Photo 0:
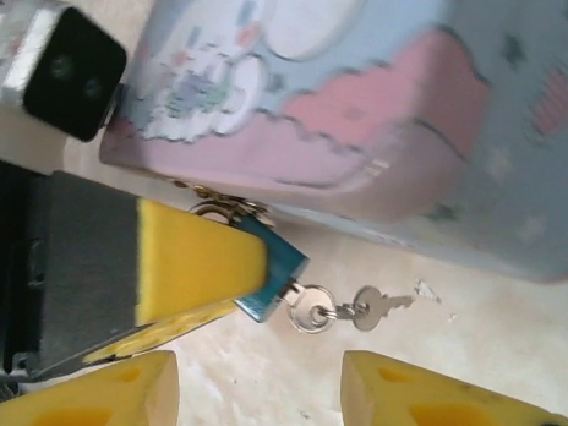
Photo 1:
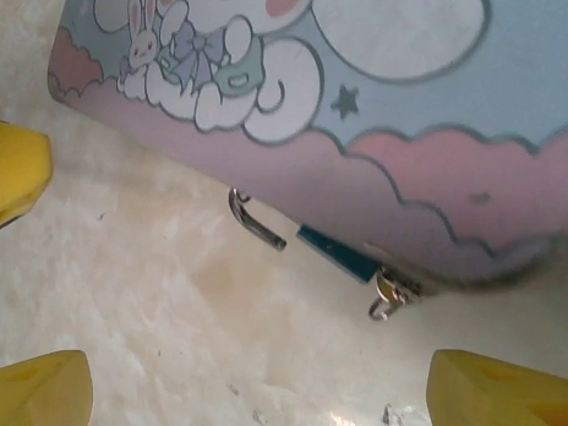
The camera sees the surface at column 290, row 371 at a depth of 6.9 in.
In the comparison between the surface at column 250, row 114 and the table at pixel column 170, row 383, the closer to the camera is the surface at column 250, row 114.
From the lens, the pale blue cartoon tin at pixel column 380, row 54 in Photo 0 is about 3.0 in away.
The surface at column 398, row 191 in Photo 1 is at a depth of 2.9 in.
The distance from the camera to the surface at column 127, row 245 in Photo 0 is 5.2 in.
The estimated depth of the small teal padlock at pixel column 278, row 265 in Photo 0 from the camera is 5.7 in.
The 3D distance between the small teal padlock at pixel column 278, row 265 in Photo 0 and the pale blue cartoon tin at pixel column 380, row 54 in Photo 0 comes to 3.2 in.
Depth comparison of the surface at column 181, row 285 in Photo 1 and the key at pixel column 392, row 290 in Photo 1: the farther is the surface at column 181, row 285 in Photo 1.
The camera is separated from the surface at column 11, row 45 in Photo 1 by 16.4 in.
